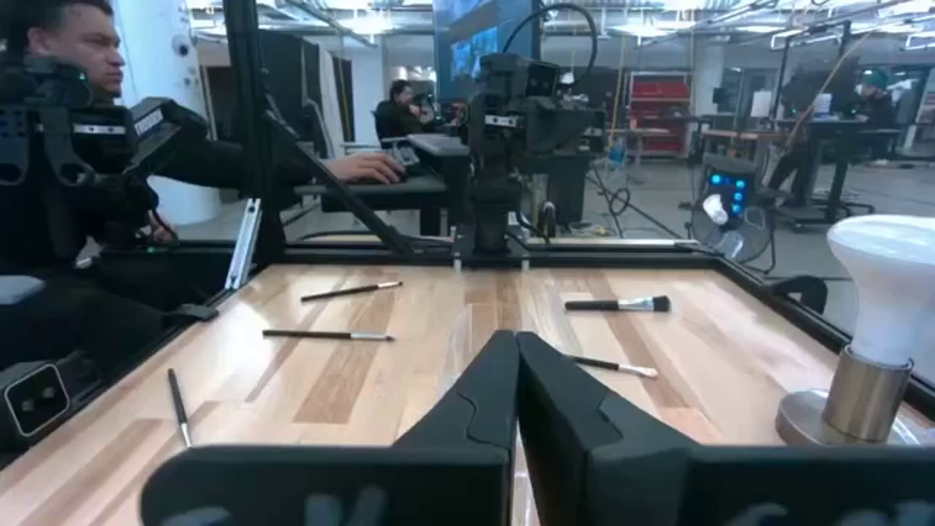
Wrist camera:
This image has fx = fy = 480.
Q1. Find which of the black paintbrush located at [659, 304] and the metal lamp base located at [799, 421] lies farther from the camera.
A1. black paintbrush

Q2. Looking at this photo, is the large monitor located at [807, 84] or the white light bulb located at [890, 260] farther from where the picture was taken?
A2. large monitor

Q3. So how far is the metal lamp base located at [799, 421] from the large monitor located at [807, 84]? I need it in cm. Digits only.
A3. 475.2

